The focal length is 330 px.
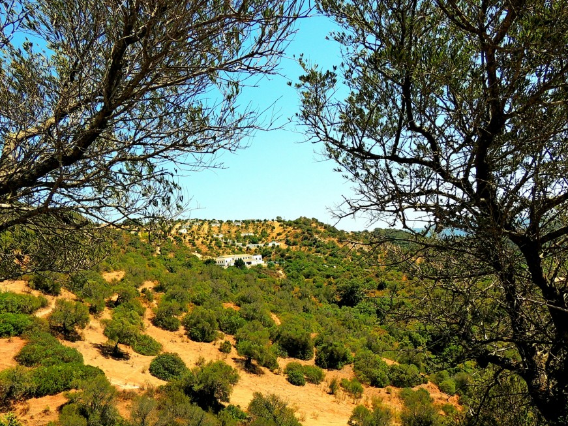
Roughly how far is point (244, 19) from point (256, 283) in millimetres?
30419

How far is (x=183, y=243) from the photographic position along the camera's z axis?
151 ft

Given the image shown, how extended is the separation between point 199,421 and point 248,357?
851 centimetres

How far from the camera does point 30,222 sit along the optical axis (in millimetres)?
3824

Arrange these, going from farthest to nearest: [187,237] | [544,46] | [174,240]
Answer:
[187,237] → [174,240] → [544,46]

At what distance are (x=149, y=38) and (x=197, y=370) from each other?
45.7 ft

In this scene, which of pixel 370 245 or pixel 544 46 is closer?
pixel 544 46

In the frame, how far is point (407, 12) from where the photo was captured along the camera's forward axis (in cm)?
367

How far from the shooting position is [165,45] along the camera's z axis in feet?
10.6

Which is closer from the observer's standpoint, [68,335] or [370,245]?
[370,245]

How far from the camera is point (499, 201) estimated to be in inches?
119

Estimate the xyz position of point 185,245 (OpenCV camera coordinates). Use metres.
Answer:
(-14.19, 4.79, 46.48)

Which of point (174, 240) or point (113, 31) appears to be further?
point (174, 240)

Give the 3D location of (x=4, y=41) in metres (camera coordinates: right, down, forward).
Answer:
(-3.04, -1.86, 3.60)

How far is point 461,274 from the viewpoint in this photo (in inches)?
132

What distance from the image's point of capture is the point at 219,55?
12.6ft

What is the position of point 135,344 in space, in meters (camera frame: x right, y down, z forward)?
(-7.49, 6.69, 16.10)

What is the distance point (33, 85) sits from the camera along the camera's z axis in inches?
152

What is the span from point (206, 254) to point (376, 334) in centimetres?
2708

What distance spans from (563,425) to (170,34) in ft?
16.8

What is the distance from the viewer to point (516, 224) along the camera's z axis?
312 centimetres

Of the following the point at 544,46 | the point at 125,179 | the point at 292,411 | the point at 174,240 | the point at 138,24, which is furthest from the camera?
the point at 174,240

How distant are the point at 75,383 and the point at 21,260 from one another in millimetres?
8724
